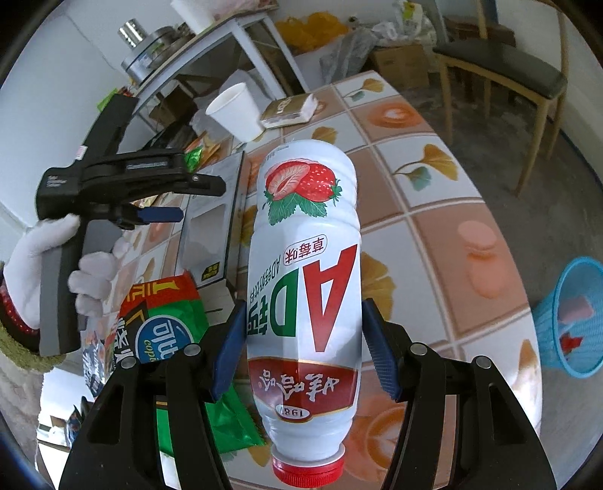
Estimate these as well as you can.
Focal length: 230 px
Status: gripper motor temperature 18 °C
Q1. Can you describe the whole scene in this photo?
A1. A white bottle with strawberries on its label lies between two dark gripper jaws, above a table with a tile-patterned surface. A green snack bag, a white cup and other items are on the table, and a white-gloved hand holds a black gripper-like device on the left. A chair and a blue basket stand on the grey floor to the right.

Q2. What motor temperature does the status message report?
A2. 18 °C

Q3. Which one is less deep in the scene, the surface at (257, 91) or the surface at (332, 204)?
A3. surface at (332, 204)

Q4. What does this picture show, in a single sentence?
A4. A close-up view of a gripper around a white strawberry-labelled bottle at a cluttered table, with another hand-held device nearby.

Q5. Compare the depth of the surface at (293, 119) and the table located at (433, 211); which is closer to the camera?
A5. table located at (433, 211)

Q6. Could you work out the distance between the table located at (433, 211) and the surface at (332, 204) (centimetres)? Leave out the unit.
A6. 11.0

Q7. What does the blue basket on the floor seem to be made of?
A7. It seems to be made of plastic.

